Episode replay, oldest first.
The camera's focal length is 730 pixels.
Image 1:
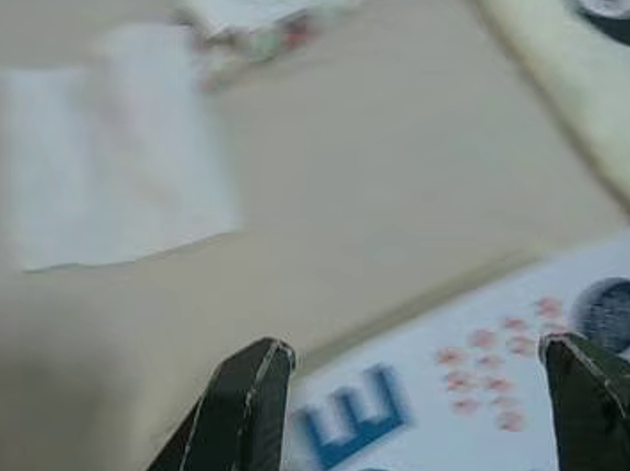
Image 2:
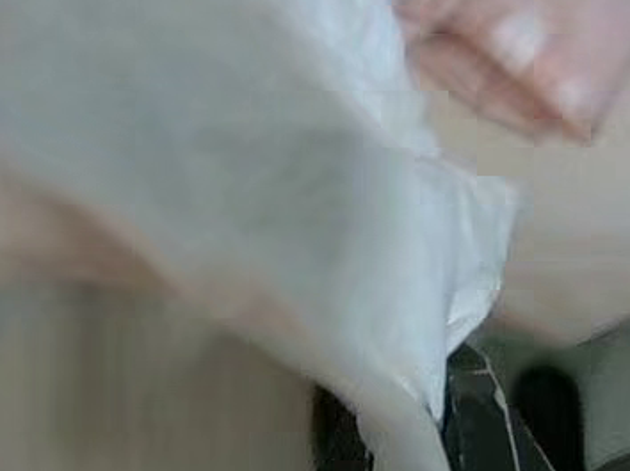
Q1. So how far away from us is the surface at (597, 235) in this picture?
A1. 25.4 centimeters

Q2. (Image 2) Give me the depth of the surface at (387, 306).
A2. 7.6 centimeters

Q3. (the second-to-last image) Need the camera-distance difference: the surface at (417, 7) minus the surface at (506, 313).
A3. 12.2 centimeters

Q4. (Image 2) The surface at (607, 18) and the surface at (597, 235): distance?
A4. 7.9 centimeters

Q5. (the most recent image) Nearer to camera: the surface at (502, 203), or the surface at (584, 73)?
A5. the surface at (502, 203)

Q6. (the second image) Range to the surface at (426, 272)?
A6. 7.7 centimeters

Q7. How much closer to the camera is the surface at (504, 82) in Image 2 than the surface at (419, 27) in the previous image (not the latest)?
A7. 18.1 centimeters

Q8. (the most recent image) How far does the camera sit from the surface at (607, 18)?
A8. 20.9 centimeters

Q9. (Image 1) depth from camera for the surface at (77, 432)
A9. 27.0 centimeters

